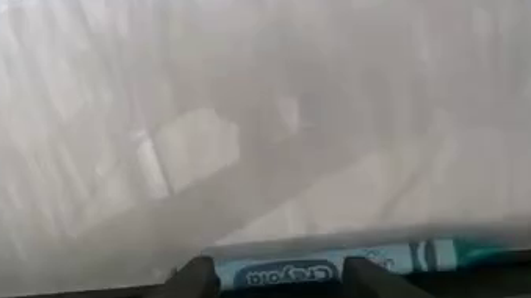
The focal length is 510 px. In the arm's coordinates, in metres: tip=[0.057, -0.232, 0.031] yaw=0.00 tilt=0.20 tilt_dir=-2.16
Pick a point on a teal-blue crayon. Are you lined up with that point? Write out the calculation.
Teal-blue crayon: at (328, 265)
Where the gripper would land: (279, 279)
Error right in the image ≈ 0.011 m
Error up in the image ≈ 0.004 m
Image right, in the arm's axes = (cos(yaw), sin(yaw)) = (cos(0.00), sin(0.00)) = (1.000, 0.000)
Image up, in the arm's axes = (-sin(yaw), cos(yaw)) = (0.000, 1.000)
Move = error right * image right + error up * image up = 0.011 * (1.000, 0.000) + 0.004 * (0.000, 1.000) = (0.011, 0.004) m
Target = tip + move = (0.057, -0.232) + (0.011, 0.004) = (0.068, -0.228) m
Length of the move = sqrt(0.011^2 + 0.004^2) = 0.012 m
Lined up (within 0.02 m)? 0.012 < 0.02, so yes
